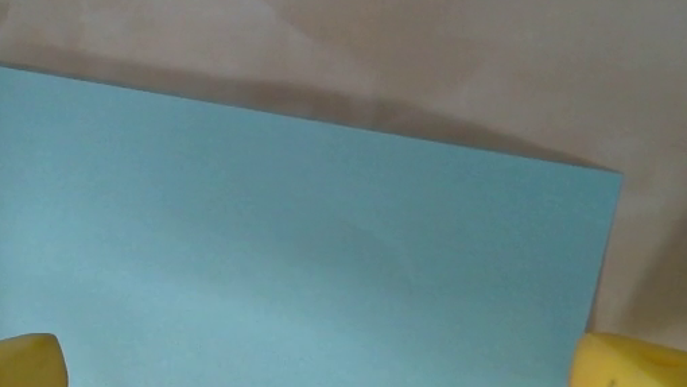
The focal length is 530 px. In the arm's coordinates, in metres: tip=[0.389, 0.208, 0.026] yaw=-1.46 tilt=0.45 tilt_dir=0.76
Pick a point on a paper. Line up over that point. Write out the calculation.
Paper: at (280, 297)
Spot straight below the gripper: (339, 326)
Error right in the image ≈ -0.013 m
Error up in the image ≈ 0.006 m
Image right, in the arm's axes = (cos(yaw), sin(yaw)) = (cos(-1.46), sin(-1.46)) = (0.111, -0.994)
Image up, in the arm's axes = (-sin(yaw), cos(yaw)) = (0.994, 0.111)
Move = error right * image right + error up * image up = -0.013 * (0.111, -0.994) + 0.006 * (0.994, 0.111) = (0.005, 0.014) m
New position = tip + move = (0.389, 0.208) + (0.005, 0.014) = (0.394, 0.222) m
Distance to move = sqrt(0.005^2 + 0.014^2) = 0.015 m
Lined up before moving (within 0.02 m)? 0.015 < 0.02, so yes
